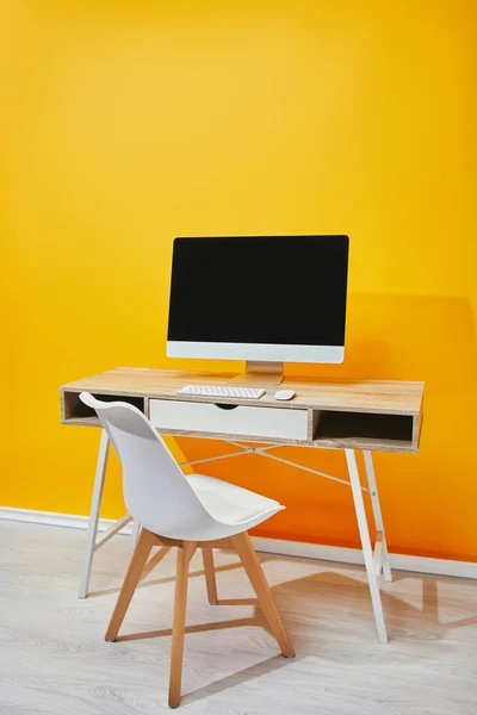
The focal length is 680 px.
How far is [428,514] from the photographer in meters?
2.43

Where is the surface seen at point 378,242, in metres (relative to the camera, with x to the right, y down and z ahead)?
(0.48, -0.40, 2.36)

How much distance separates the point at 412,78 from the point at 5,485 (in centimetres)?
226

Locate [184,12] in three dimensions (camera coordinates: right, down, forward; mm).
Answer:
(-194, -1236, 2439)

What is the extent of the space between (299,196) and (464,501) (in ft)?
4.00

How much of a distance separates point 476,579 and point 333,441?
36.3 inches

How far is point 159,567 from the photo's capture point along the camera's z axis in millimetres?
2465

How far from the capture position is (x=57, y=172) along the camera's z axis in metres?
2.67

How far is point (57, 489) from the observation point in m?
2.85

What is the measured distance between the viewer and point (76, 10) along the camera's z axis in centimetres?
255

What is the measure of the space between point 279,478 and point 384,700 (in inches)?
37.9

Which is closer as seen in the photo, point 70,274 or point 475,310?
point 475,310

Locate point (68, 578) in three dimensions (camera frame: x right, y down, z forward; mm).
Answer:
(-596, 776, 2391)

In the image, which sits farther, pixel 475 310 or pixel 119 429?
pixel 475 310

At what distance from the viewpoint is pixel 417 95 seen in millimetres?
2252

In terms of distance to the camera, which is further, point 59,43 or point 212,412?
point 59,43

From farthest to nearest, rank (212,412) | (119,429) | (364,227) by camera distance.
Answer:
1. (364,227)
2. (212,412)
3. (119,429)

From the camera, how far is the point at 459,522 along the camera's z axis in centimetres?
240

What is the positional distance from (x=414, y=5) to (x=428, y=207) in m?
0.65

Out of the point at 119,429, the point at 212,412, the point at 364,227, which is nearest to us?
the point at 119,429

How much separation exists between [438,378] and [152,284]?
1.11 meters

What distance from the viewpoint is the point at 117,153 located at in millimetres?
2588

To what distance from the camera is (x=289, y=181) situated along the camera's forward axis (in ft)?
7.93
